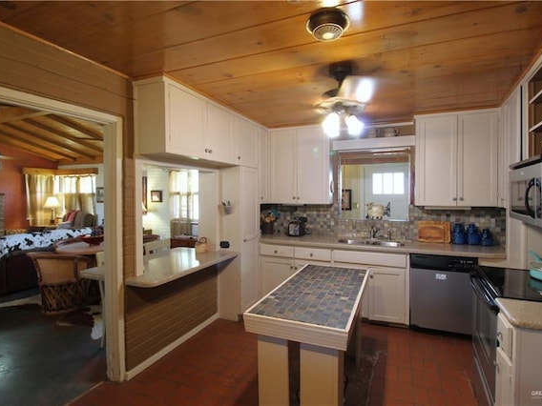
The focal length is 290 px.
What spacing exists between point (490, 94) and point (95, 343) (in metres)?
4.35

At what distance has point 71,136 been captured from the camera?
5.85m

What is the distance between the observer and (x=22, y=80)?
1669mm

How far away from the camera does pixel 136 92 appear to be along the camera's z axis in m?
2.32

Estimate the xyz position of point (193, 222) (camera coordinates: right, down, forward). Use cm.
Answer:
(-170, 43, 646)

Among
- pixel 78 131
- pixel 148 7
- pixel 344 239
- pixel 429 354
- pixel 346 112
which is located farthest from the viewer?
pixel 78 131

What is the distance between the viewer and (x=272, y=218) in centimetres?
401

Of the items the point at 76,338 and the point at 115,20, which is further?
the point at 76,338

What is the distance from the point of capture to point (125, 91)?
89.4 inches

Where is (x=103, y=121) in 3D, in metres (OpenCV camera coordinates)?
(-1.20, -0.58, 2.12)

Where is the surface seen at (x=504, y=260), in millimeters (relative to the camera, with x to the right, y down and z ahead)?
(2189, 541, 2650)

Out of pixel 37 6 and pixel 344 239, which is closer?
pixel 37 6

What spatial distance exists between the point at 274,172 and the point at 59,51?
2490 millimetres

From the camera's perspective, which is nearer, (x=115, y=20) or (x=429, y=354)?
(x=115, y=20)

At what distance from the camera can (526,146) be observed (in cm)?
206

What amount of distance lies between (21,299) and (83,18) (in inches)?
167

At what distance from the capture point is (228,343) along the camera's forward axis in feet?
9.37

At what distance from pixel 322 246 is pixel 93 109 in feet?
8.13

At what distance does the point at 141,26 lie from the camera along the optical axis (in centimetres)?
157

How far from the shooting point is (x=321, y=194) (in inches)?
143

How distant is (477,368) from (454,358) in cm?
58

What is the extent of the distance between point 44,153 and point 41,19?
7611 millimetres

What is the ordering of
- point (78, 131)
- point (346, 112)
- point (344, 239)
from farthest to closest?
point (78, 131) → point (344, 239) → point (346, 112)
